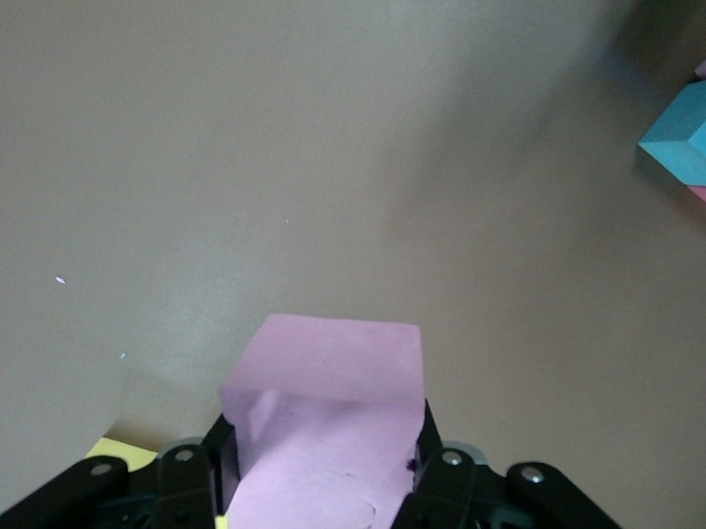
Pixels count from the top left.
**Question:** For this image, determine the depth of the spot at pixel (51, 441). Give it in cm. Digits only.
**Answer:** 44.8

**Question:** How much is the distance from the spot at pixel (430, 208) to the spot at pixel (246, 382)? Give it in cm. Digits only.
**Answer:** 28.8

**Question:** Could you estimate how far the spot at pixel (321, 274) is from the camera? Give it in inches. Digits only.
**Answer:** 15.7

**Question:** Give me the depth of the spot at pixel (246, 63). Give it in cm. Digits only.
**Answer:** 35.0

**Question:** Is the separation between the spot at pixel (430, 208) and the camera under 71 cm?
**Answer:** Yes

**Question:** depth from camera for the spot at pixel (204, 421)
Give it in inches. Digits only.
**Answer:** 17.4

